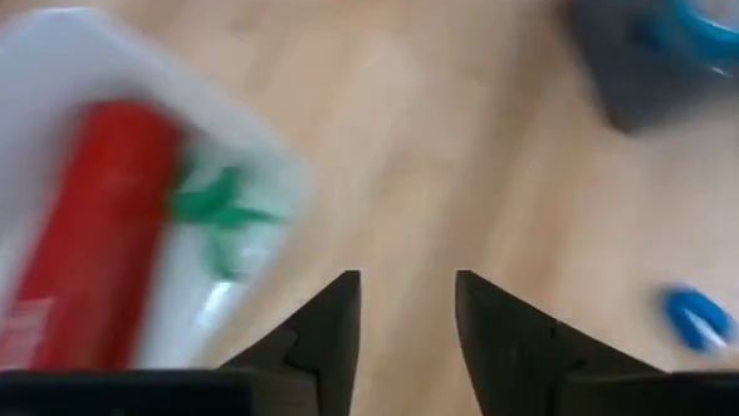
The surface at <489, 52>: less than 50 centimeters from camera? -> yep
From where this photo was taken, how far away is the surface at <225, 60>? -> 26.0 centimeters
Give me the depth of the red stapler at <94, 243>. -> 17.2 centimeters
